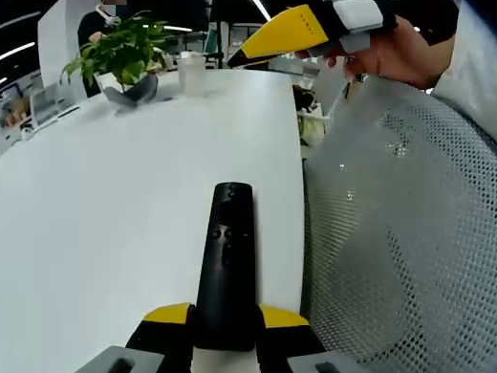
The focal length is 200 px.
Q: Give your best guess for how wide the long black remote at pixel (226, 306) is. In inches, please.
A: 1.4 inches
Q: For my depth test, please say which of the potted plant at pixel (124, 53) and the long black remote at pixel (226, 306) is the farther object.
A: The potted plant
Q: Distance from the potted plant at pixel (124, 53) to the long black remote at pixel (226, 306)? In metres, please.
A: 0.668 metres
